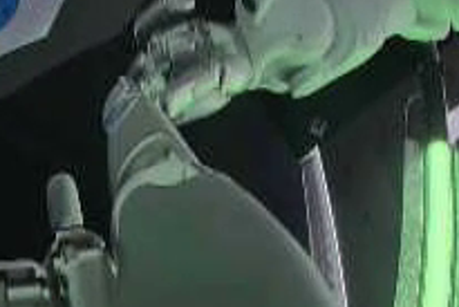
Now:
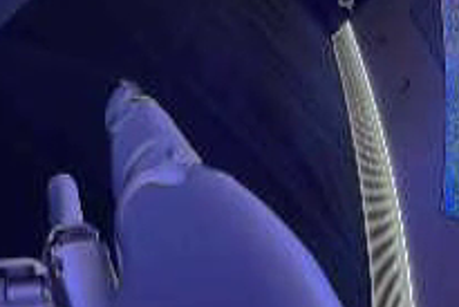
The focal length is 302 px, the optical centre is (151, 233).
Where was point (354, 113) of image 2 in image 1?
[315, 241]
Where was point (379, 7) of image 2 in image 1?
[348, 139]
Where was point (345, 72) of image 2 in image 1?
[311, 203]
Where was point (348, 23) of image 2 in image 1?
[317, 150]
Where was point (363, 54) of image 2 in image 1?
[330, 185]
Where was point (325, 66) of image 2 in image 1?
[291, 192]
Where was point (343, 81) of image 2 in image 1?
[307, 208]
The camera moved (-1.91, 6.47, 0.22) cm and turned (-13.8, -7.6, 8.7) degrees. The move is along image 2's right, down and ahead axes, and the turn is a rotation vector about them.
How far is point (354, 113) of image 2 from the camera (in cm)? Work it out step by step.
Match in image 1: (315, 241)
Lens distortion: too large to triangulate
Depth by eye ≈ 192.7 cm
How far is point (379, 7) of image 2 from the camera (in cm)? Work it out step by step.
Match in image 1: (348, 139)
Lens distortion: too large to triangulate
Depth by eye ≈ 199.9 cm
